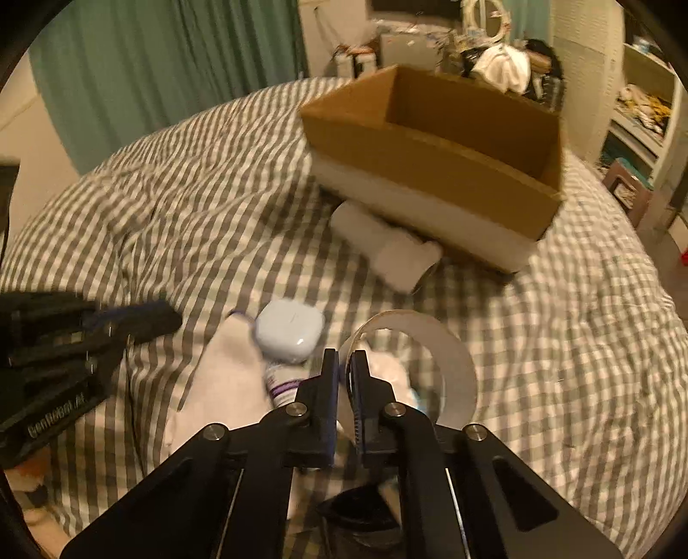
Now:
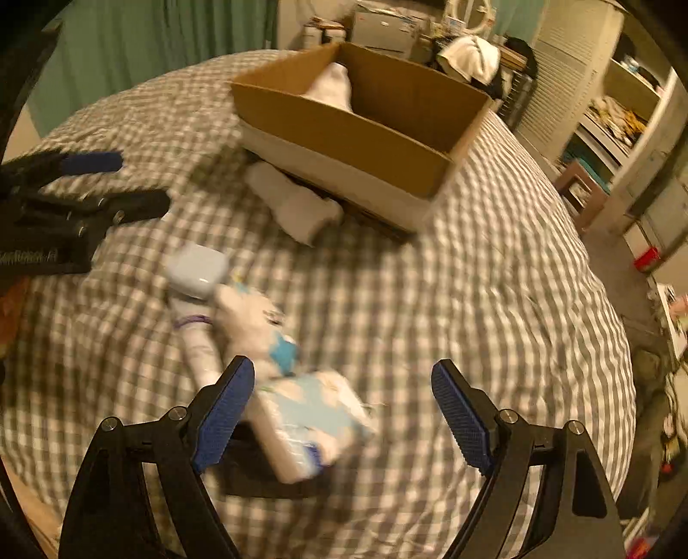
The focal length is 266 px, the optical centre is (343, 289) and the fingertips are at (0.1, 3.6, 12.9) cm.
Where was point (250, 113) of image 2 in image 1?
[329, 146]
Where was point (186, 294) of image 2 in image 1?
[280, 357]
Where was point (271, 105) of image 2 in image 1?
[351, 137]
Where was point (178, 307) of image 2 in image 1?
[271, 372]
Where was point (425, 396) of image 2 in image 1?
[536, 443]
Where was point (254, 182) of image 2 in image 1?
[341, 225]
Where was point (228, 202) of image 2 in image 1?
[311, 248]
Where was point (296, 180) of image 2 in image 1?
[387, 221]
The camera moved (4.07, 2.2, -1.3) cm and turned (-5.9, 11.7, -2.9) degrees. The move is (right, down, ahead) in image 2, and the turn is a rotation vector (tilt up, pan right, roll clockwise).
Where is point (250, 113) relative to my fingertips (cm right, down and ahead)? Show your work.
In image 1: (329, 146)
Lens distortion: too large to triangulate
Depth: about 19.0 cm
Right of the camera: about -8.3 cm
Down from the camera: about -15.7 cm
Offset = (right, down, depth) - fingertips = (-8.3, -15.7, 19.0) - (0.1, 3.6, 12.9) = (-8.4, -19.3, 6.1) cm
Between the fingers? no
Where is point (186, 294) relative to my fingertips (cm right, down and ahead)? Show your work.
In image 1: (280, 357)
Lens distortion: too large to triangulate
Depth: about 18.3 cm
Right of the camera: about -12.3 cm
Down from the camera: about 0.5 cm
Offset = (right, down, depth) - fingertips = (-12.3, 0.5, 18.3) - (0.1, 3.6, 12.9) = (-12.4, -3.1, 5.4) cm
Between the fingers? no
